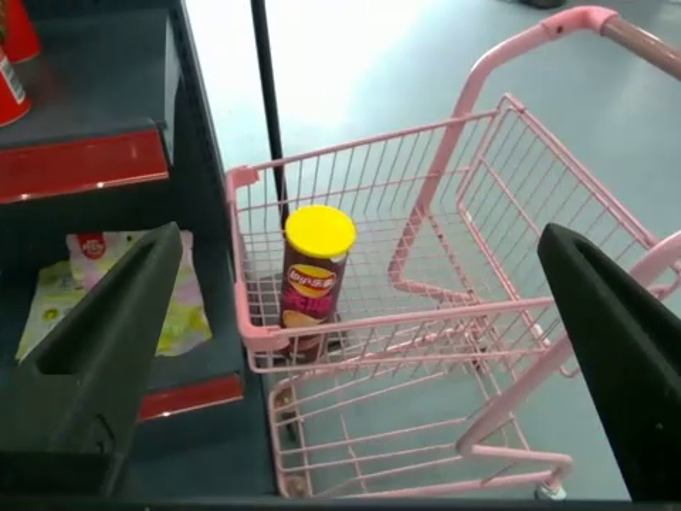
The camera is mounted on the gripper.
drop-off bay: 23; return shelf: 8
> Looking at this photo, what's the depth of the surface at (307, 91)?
2.26 m.
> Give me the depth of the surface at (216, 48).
2.41 m.
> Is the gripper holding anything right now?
No, the gripper's fingers are open with nothing held between them.
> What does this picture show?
A pink wire shopping cart with a snack canister in its upper basket stands beside dark store shelves, seen between two black gripper fingers.
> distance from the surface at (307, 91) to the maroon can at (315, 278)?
1.99 m.
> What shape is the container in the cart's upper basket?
It is a cylinder.
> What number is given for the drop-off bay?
The drop-off bay is number 23.
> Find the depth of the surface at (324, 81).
2.32 m.
